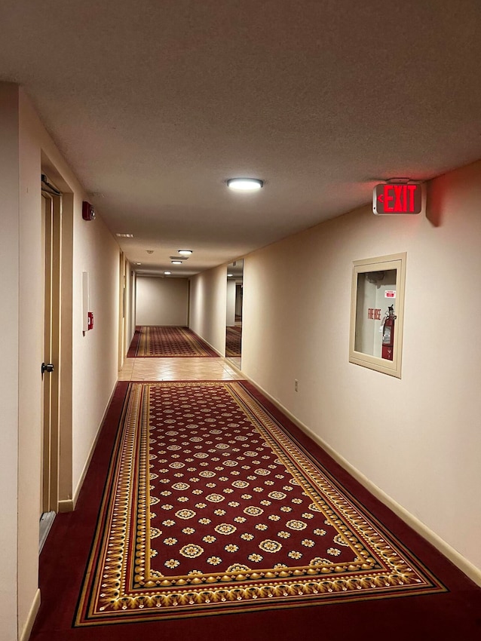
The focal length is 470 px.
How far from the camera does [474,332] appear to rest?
2.72 meters

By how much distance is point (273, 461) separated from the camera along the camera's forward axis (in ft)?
14.8

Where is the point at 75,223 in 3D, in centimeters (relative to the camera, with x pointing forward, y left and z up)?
(331, 116, 68)

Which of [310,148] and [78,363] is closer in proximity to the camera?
[310,148]

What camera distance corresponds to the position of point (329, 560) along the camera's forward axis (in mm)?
2775

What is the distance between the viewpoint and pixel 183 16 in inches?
54.3

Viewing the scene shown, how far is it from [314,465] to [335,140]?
3.01 meters

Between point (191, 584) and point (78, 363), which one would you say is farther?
point (78, 363)

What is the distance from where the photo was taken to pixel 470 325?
2748 mm

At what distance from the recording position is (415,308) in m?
3.34

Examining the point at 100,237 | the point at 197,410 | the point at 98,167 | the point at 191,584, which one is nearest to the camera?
the point at 191,584

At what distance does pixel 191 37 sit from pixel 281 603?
252 centimetres

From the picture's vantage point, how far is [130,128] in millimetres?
2331

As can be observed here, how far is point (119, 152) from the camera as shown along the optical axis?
275cm

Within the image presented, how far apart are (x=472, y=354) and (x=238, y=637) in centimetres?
193

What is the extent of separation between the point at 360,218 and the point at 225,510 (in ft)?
8.84

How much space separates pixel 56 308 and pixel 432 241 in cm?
256

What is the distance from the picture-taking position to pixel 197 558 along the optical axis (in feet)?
9.06

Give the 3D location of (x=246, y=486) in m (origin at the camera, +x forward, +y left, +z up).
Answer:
(3.88, -0.05, -1.37)

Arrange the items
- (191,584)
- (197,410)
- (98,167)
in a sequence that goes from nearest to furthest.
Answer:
1. (191,584)
2. (98,167)
3. (197,410)

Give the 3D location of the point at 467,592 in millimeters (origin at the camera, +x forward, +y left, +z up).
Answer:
(2525, -1218, -1457)

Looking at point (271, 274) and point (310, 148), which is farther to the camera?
point (271, 274)

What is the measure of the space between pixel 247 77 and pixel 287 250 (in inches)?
187
